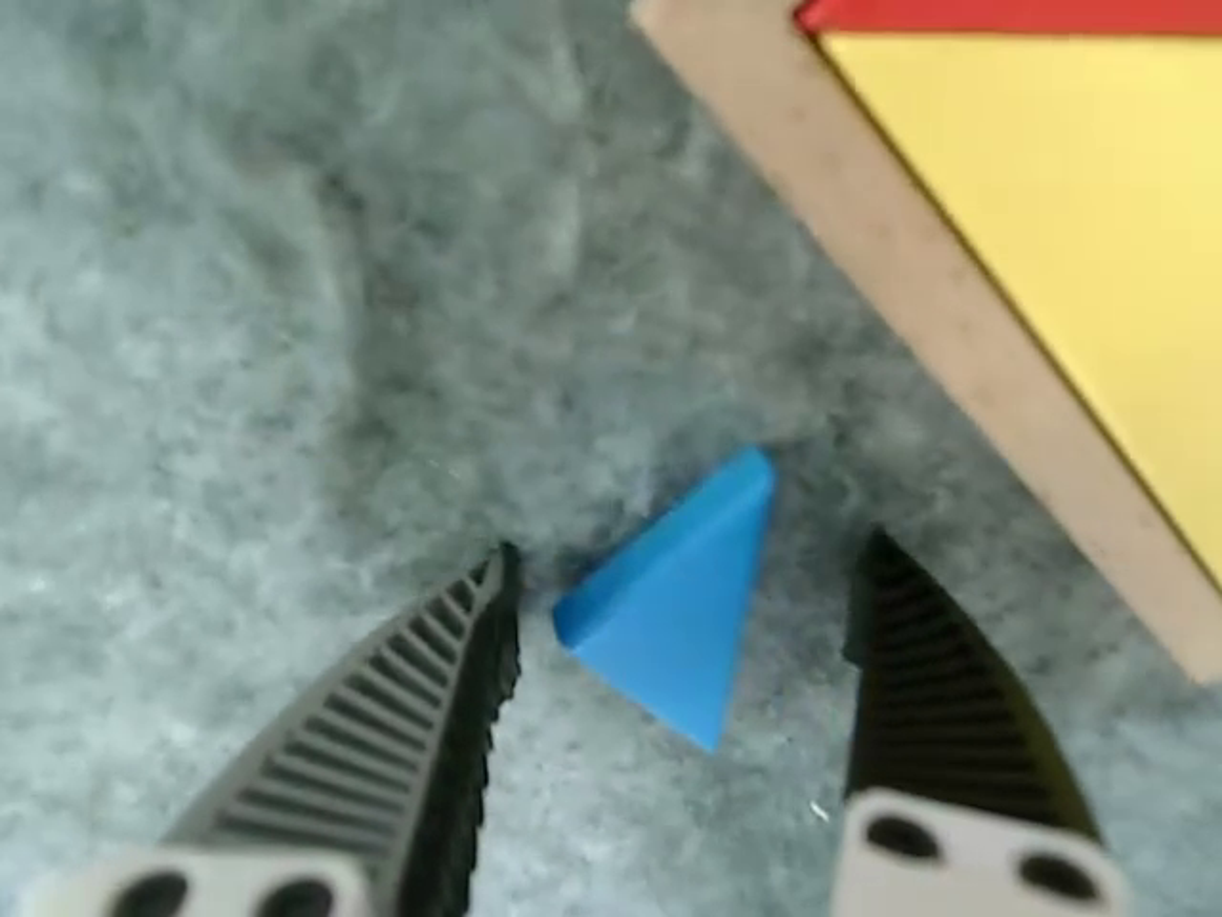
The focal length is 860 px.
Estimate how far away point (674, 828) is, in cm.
15.6
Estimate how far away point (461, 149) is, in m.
0.090
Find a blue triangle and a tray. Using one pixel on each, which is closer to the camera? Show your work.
Blue triangle: at (676, 612), depth ≈ 11.6 cm
Tray: at (925, 285), depth ≈ 9.5 cm
Depths: 9.5 < 11.6
Answer: tray
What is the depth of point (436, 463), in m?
0.111
